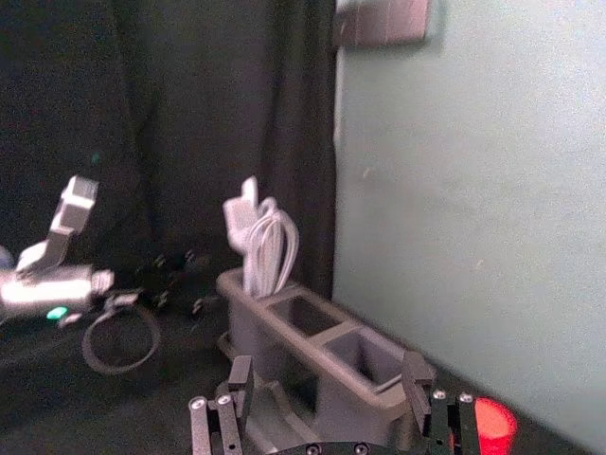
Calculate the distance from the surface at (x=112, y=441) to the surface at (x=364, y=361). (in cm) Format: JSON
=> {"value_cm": 28.2}
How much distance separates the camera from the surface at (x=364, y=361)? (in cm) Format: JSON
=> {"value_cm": 31.7}
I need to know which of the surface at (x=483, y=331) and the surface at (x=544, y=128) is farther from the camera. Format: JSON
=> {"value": "surface at (x=483, y=331)"}
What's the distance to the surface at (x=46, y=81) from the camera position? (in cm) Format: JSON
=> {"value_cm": 70.2}
